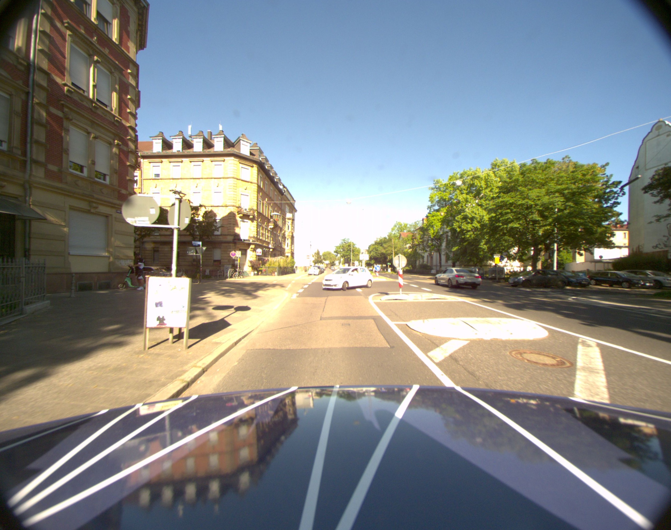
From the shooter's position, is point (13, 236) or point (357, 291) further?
point (357, 291)

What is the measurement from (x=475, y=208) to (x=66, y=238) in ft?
129

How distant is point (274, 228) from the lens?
4008cm

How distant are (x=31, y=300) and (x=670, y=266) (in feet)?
163

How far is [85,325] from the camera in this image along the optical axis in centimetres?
571

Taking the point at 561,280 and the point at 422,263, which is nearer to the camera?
the point at 561,280

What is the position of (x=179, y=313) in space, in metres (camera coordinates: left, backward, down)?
(2.70, -4.05, 0.79)

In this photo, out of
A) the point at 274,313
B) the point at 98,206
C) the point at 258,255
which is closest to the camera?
the point at 274,313

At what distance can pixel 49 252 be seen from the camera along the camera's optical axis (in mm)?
9300

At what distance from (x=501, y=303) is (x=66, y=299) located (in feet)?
58.2

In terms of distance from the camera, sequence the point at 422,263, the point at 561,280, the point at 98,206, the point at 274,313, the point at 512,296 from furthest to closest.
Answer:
the point at 422,263 → the point at 561,280 → the point at 512,296 → the point at 98,206 → the point at 274,313

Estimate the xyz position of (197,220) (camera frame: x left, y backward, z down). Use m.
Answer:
(15.34, -25.91, -5.18)

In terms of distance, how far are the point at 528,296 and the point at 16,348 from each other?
1897 centimetres

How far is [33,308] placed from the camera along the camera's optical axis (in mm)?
6380

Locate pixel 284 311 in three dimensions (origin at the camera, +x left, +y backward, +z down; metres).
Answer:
(2.00, -9.02, 1.67)

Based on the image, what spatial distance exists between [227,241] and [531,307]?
29918 millimetres

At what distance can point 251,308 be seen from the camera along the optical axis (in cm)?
910

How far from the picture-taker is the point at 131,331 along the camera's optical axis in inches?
214

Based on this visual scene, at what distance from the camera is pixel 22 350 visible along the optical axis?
161 inches

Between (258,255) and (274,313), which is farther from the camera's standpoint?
(258,255)

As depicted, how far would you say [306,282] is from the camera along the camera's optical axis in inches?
879

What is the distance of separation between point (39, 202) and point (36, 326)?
6791 mm

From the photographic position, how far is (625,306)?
10859 millimetres
